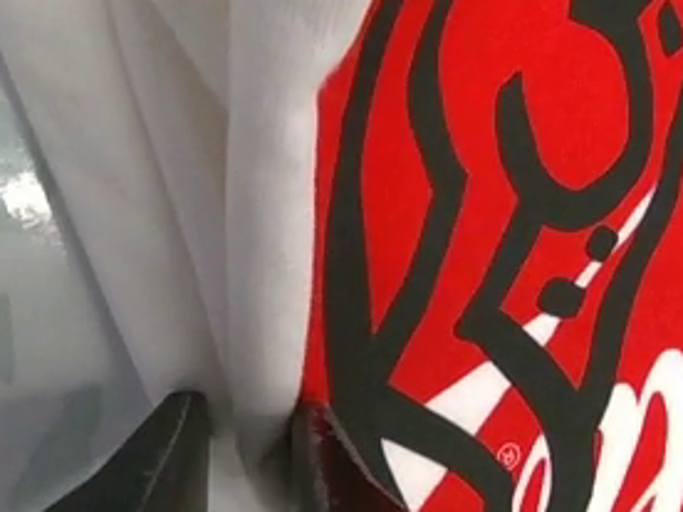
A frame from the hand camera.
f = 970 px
<question>Give the depth of point (x=436, y=426) relative to the camera. (Unit: cm)</question>
<answer>16.2 centimeters.</answer>
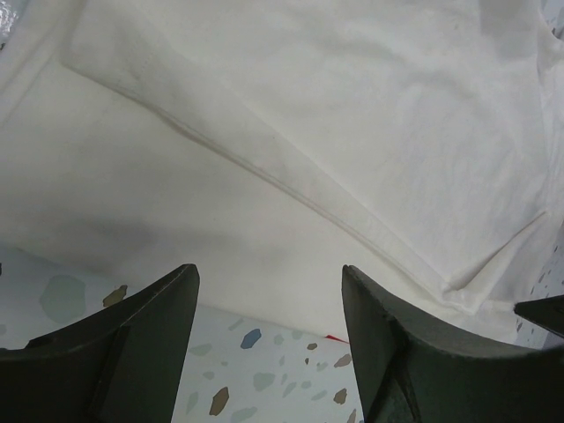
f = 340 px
<question>Give the depth of point (x=255, y=42) relative to the camera. (Unit: cm)</question>
<answer>17.5 centimeters.</answer>
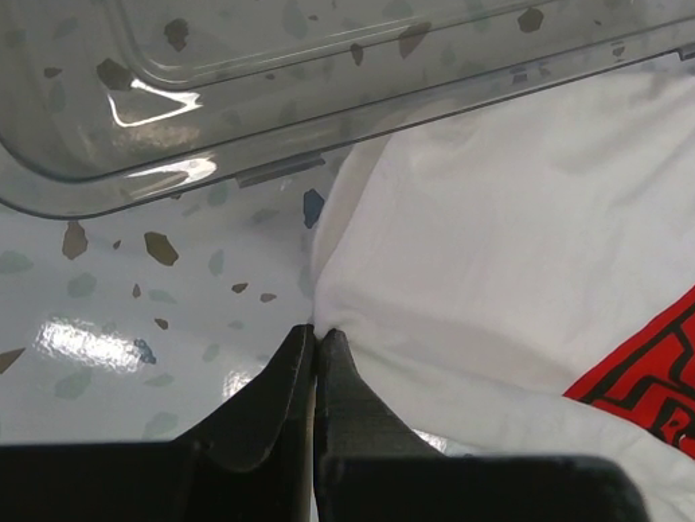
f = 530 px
<question>Give the depth of point (x=632, y=141) relative to the camera. (Unit: cm)</question>
<answer>33.5 centimeters.</answer>
